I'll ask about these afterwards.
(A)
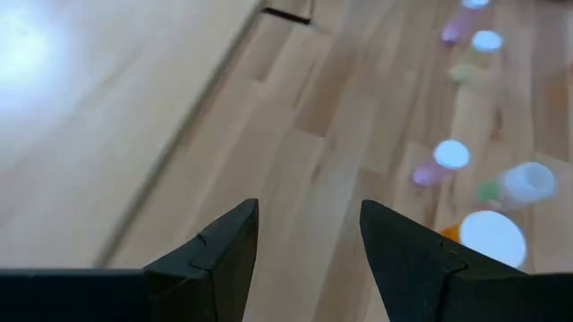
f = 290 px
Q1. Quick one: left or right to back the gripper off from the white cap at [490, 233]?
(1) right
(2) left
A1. (2)

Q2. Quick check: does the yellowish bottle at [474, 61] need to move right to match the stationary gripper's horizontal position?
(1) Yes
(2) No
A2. (2)

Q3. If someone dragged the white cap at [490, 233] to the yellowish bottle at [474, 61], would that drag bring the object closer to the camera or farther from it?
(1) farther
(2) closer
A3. (1)

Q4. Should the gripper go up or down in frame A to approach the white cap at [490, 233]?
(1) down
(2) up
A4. (1)

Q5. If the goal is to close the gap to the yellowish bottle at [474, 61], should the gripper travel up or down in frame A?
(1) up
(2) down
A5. (1)

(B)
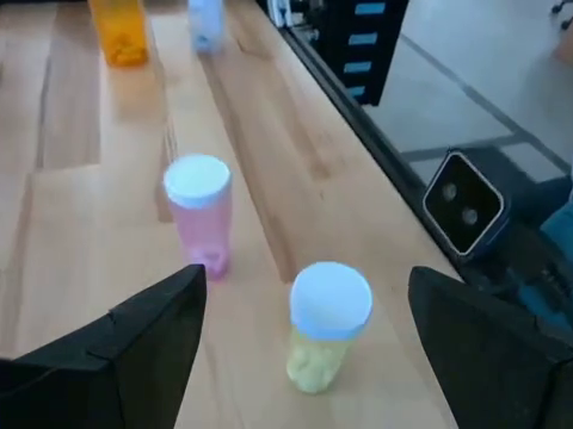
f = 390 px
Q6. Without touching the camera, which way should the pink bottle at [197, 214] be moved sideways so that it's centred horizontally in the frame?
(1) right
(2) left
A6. (1)

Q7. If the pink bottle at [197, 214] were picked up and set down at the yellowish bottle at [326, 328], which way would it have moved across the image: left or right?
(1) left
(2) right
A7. (2)

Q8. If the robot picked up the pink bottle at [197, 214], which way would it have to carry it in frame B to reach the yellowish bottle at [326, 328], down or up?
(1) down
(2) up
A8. (1)

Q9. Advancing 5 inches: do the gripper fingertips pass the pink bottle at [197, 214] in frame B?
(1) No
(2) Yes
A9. (2)

